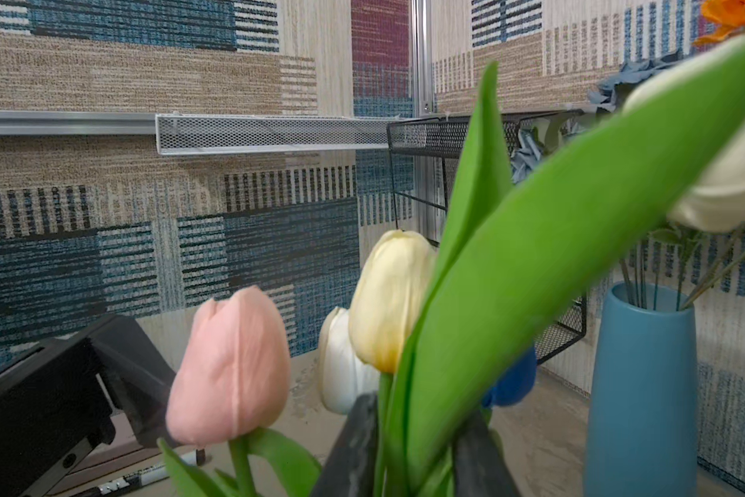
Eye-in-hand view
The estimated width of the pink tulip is 3.4 cm.
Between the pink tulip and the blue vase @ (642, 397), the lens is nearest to the pink tulip.
